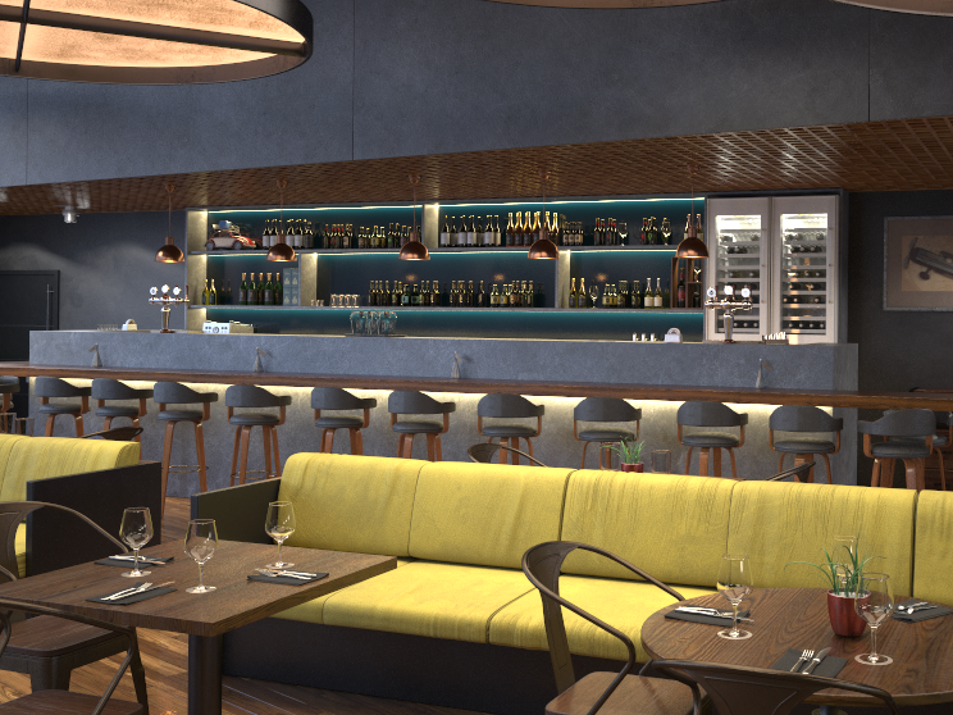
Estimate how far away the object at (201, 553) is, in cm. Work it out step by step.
Edge pixels: (200, 519), (200, 593)
True size ≈ 22.3 cm
Apparent size = 593 − 519 = 74 px
Focal length ≈ 1140 px
Depth = focal length × true size ÷ apparent size = 1140 × 22.3 ÷ 74 = 343.5 cm
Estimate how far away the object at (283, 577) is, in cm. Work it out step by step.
Edge pixels: (250, 573), (319, 579)
True size ≈ 22.1 cm
Apparent size = √((319 − 250)² + (579 − 573)²) = 69 px
Depth = focal length × true size ÷ apparent size = 1140 × 22.1 ÷ 69 = 365.1 cm
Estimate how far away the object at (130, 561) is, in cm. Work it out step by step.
Edge pixels: (95, 560), (173, 560)
True size ≈ 25.8 cm
Apparent size = 173 − 95 = 78 px
Depth = focal length × true size ÷ apparent size = 1140 × 25.8 ÷ 78 = 377.1 cm
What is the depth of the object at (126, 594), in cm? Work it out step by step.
Edge pixels: (100, 603), (173, 582)
True size ≈ 22.6 cm
Apparent size = √((173 − 100)² + (603 − 582)²) = 76 px
Depth = focal length × true size ÷ apparent size = 1140 × 22.6 ÷ 76 = 339.0 cm
